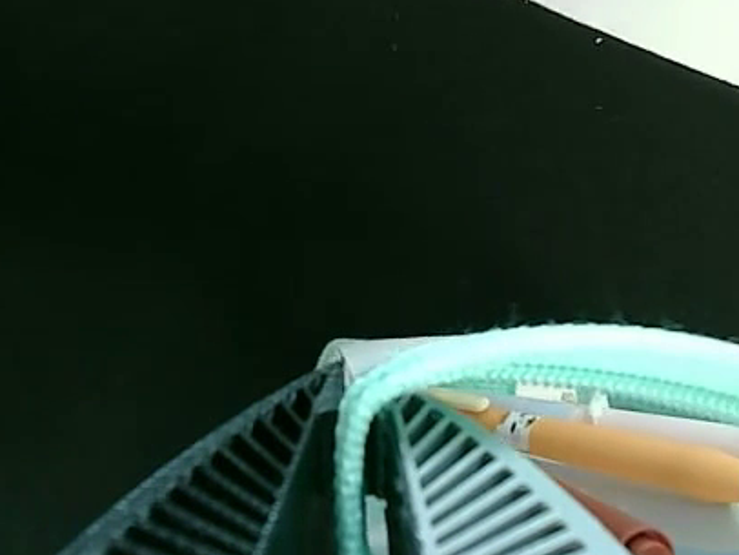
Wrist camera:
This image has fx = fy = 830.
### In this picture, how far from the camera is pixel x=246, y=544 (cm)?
10 centimeters.

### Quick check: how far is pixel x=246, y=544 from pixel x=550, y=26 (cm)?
28 centimeters.

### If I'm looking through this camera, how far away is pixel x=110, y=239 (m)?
0.28 meters.

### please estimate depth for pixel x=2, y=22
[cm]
29 centimeters.

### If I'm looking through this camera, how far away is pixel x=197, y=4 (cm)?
30 centimeters.

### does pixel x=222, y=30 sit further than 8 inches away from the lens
Yes.

